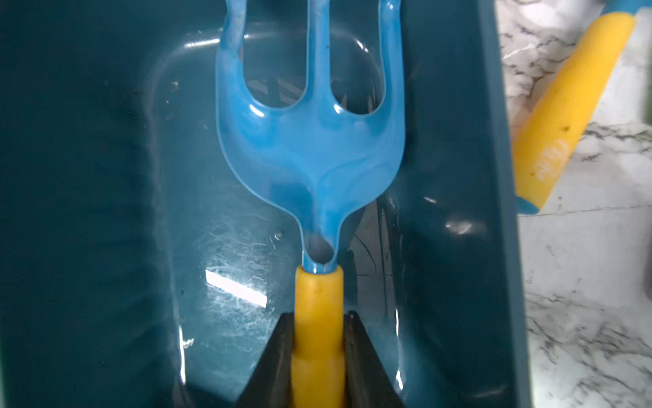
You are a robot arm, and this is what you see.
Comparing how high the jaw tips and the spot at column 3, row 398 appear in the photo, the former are higher.
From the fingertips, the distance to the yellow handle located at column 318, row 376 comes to 0.9 inches.
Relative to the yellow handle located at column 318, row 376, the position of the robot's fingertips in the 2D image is higher.
